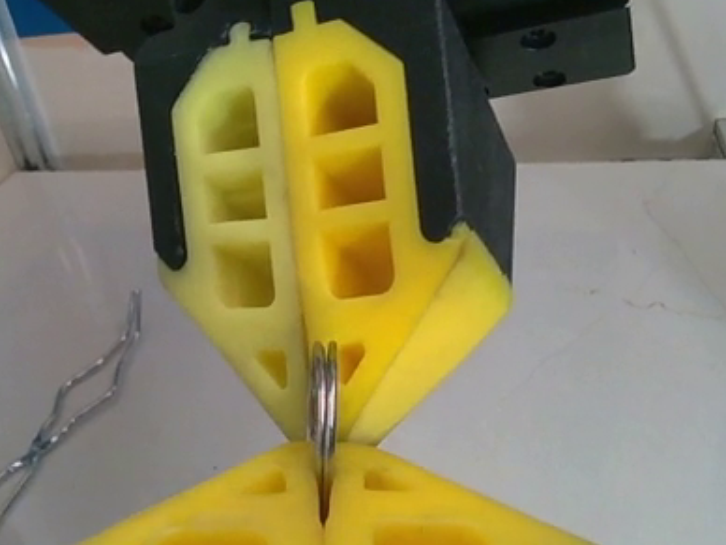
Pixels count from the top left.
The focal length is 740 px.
The actual distance between the surface at 208,169 and the surface at 569,100 is close to 62 cm.
The surface at 378,377 lies at roughly 10 cm from the camera.
Looking at the surface at 406,409 and the surface at 569,100, the one further back is the surface at 569,100.
